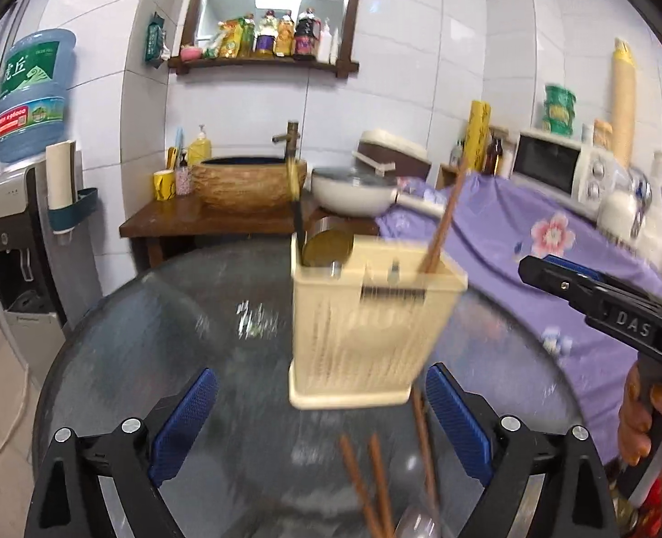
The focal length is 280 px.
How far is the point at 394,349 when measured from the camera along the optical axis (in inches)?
9.28

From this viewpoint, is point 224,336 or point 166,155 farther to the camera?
point 166,155

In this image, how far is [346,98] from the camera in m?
1.04

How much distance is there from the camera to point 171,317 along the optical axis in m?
0.35

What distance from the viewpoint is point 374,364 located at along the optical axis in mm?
242

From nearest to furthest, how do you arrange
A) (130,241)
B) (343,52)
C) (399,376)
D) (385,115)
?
1. (399,376)
2. (130,241)
3. (343,52)
4. (385,115)

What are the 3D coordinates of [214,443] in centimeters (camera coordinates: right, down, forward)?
(-10.7, 15.9, 20.5)

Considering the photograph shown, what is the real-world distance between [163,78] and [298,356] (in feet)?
3.85

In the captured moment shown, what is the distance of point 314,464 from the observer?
0.20m

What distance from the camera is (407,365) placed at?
0.825 ft

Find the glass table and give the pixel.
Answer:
[149,329]

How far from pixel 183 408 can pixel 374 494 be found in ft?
0.66

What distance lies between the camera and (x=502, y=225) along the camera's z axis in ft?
2.73

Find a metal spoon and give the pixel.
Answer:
[418,536]

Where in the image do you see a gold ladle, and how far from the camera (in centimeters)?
(327, 250), 24.1 centimeters

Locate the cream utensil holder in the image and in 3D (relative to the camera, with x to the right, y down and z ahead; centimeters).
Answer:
(368,329), at (3.0, 4.8, 21.7)

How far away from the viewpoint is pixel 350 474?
197 mm

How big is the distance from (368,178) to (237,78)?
2.293 ft

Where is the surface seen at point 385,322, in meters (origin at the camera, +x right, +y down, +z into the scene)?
(0.043, 0.042, 0.217)

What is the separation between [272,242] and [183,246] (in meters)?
0.46

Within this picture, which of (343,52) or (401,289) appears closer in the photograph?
(401,289)
